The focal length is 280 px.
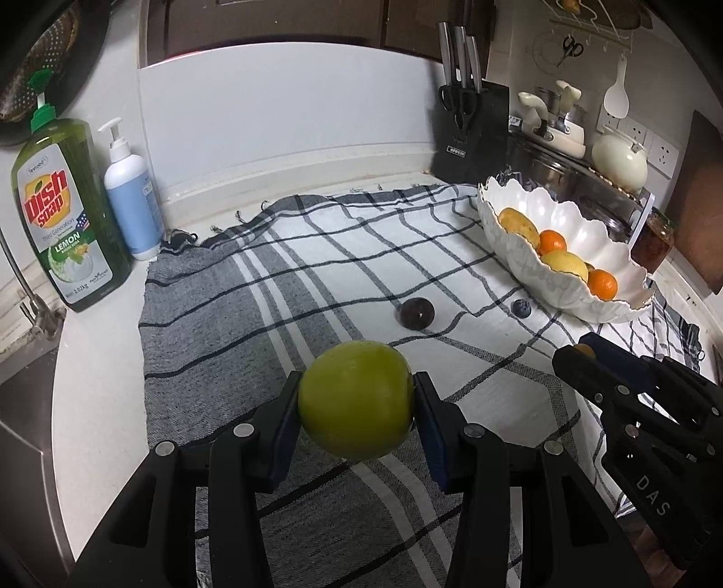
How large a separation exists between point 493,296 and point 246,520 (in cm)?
28.4

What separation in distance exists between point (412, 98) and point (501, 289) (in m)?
0.397

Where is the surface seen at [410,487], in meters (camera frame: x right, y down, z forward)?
(0.032, 0.110, 0.142)

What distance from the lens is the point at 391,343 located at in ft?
0.720

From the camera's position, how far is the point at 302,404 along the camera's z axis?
0.093 metres

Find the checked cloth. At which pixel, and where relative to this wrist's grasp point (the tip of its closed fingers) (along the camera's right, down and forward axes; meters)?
(316, 281), offset (-0.041, -0.060, 0.136)

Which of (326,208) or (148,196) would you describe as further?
(326,208)

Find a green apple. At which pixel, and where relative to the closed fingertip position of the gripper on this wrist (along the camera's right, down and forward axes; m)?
(356, 400), offset (0.000, -0.005, -0.044)

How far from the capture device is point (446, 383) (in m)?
0.195

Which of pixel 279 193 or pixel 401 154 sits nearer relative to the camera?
pixel 279 193

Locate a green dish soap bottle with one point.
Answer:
(68, 212)

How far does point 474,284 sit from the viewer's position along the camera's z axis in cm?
28.0

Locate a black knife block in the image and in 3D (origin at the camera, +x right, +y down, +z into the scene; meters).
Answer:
(475,131), at (0.212, -0.320, 0.401)

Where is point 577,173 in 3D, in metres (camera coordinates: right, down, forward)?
(0.516, -0.317, 0.445)

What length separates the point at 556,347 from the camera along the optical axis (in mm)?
224

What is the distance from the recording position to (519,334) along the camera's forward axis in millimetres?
234

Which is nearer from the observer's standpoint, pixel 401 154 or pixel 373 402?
pixel 373 402

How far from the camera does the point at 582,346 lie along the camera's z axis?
4.72 inches

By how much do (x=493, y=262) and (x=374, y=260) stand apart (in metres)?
0.151

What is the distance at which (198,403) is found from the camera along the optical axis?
0.167m

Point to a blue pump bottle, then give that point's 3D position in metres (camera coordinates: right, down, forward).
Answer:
(131, 199), at (-0.259, -0.124, 0.220)

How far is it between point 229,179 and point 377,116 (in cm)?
27.3
